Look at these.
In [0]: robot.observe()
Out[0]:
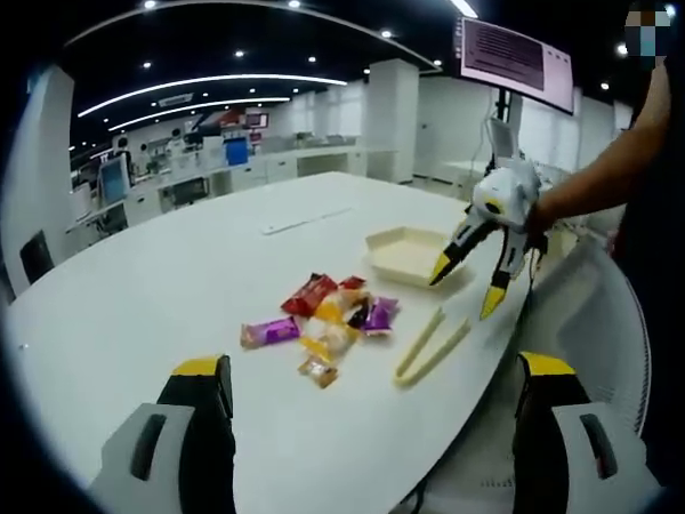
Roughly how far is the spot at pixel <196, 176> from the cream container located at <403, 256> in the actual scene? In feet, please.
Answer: Around 7.5 ft, point to point.
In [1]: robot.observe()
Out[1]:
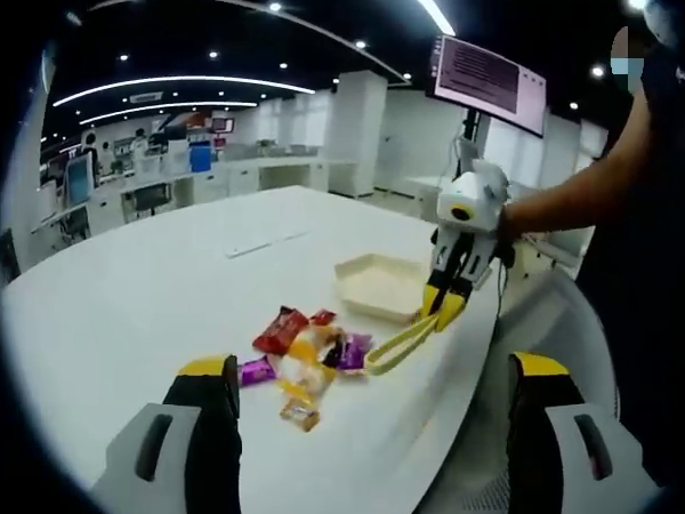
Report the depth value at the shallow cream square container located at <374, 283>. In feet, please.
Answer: Around 1.6 ft.
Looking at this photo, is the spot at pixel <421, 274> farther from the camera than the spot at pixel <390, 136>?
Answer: No.
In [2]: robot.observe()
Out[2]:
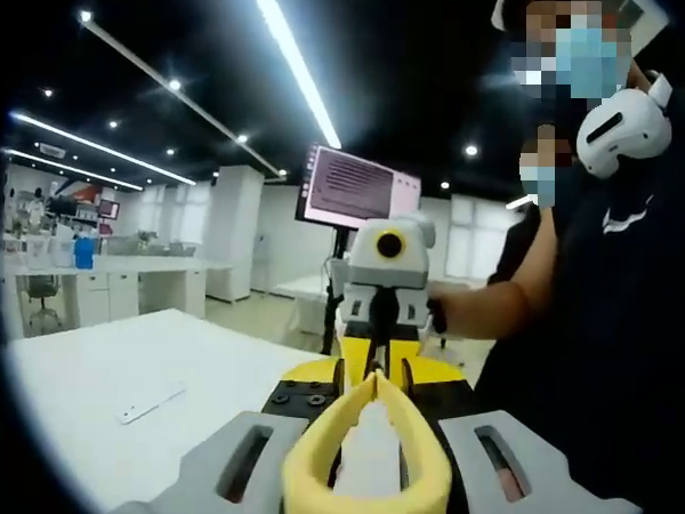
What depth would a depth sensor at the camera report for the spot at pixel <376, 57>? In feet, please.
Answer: It's about 5.7 ft away.
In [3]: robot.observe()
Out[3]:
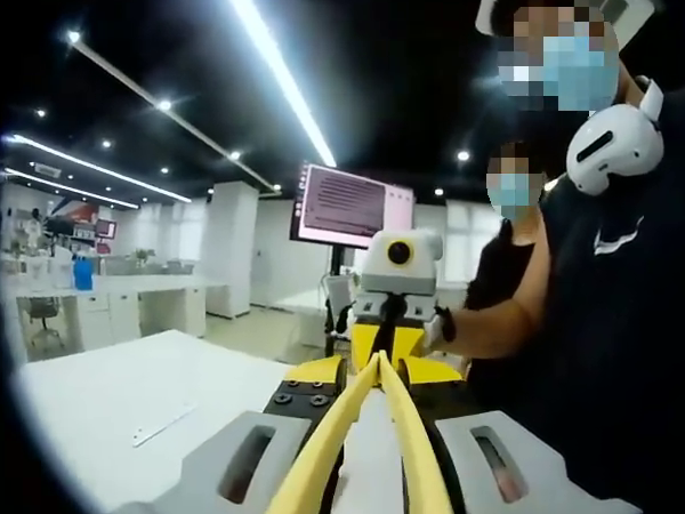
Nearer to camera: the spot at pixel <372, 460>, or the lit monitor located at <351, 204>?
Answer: The spot at pixel <372, 460> is closer to the camera.
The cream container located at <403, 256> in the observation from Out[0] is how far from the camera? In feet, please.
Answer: 1.6 ft from the camera.
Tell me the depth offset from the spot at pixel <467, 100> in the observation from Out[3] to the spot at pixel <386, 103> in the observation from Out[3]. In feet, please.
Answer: Depth difference is 1.2 ft.
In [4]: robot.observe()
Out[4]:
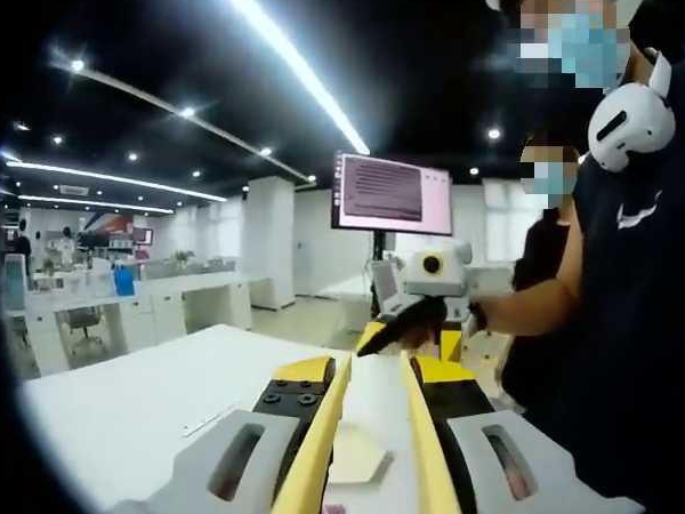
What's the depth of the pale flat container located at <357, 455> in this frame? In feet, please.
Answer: It's 1.3 ft away.
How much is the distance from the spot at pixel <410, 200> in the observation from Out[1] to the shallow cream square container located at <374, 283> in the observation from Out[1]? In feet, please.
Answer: It comes to 15.3 ft.
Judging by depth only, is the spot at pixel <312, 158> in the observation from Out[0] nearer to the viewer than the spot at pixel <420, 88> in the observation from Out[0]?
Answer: Yes.
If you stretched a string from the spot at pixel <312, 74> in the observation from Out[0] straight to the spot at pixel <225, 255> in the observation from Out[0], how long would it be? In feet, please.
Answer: Around 19.7 ft.
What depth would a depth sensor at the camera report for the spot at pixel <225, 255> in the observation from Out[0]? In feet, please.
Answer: Its depth is about 1.7 ft.
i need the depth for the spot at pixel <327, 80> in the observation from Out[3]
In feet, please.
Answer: Around 6.7 ft.
